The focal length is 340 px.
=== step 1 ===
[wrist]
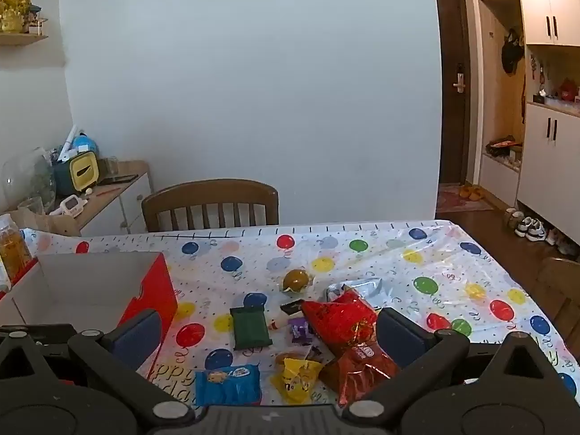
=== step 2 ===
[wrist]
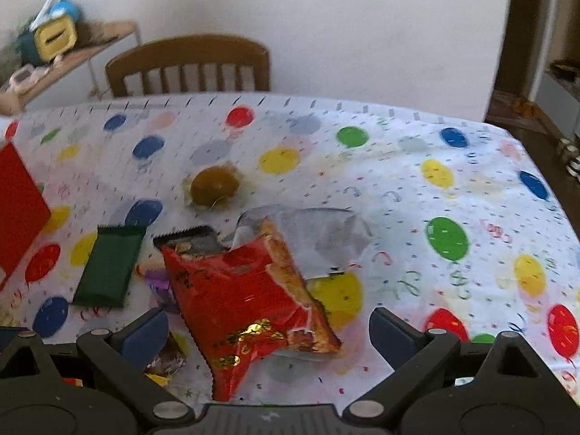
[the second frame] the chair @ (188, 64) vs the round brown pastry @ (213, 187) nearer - The round brown pastry.
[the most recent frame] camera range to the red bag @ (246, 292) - 18 centimetres.
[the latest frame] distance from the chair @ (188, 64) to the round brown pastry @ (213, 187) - 60 centimetres.
